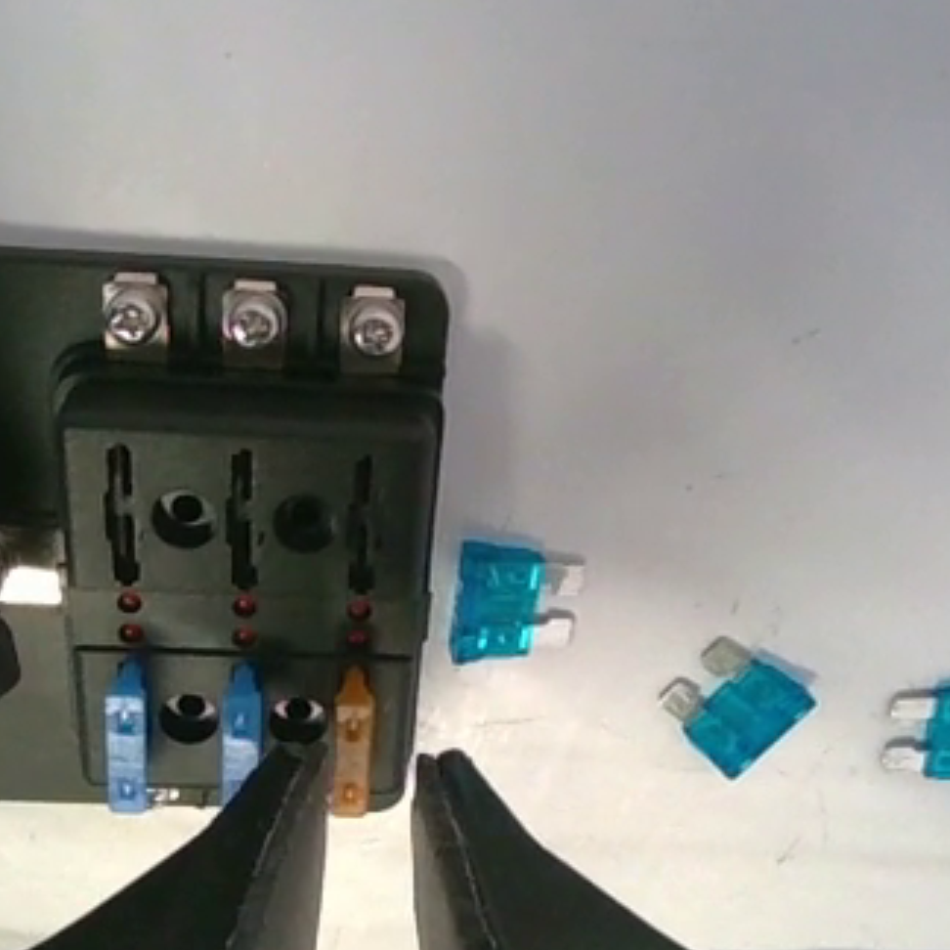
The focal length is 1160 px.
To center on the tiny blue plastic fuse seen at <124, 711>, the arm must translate left.
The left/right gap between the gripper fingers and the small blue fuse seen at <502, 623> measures 2.2 cm to the right.
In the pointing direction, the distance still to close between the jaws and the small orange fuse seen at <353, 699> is 0.9 cm.
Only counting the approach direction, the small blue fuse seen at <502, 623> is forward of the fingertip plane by 2.9 cm.
